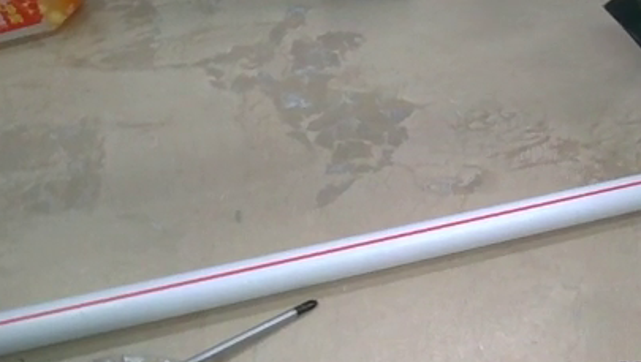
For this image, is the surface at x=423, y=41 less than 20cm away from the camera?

No.

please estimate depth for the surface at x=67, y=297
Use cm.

~45.3cm.

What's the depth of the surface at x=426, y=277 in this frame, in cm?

~43.9cm.

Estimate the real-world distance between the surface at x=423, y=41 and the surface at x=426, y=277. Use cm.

~21.9cm.

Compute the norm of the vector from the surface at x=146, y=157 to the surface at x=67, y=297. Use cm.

~11.4cm.

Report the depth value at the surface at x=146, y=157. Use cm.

~51.6cm.

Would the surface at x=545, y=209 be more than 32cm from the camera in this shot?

Yes.

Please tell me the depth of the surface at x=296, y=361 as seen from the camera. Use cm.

~41.4cm.

